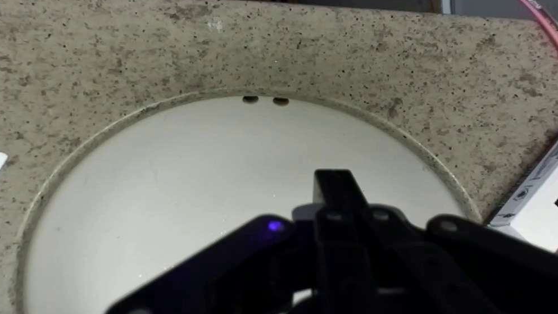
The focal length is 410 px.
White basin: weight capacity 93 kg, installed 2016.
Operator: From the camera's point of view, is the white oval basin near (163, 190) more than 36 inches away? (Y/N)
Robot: N
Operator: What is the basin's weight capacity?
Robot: 93 kg
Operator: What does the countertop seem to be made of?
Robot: It seems to be made of speckled stone or a stone-like material.
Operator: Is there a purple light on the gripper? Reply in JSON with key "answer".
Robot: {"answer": "yes"}
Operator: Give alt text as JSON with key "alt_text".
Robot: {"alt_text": "A black robot gripper above a white oval basin set in a speckled beige countertop"}
